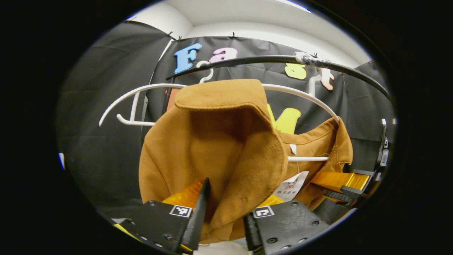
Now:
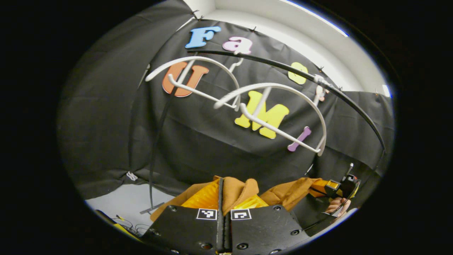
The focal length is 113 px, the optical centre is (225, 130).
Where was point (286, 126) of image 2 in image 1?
[303, 129]
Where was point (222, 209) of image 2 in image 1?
on the gripper
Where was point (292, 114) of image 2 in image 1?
[304, 115]
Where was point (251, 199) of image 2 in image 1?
on the gripper
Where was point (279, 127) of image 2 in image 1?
[295, 133]
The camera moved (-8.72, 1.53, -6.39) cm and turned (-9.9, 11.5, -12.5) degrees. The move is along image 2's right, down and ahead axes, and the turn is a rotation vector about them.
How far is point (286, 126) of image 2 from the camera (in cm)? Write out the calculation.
Same point in image 1: (303, 129)
Lens distortion: too large to triangulate
Depth by eye ≈ 79.4 cm
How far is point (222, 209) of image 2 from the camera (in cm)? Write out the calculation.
Same point in image 1: it moves with the camera, so can't triangulate
Depth by eye ≈ 7.2 cm
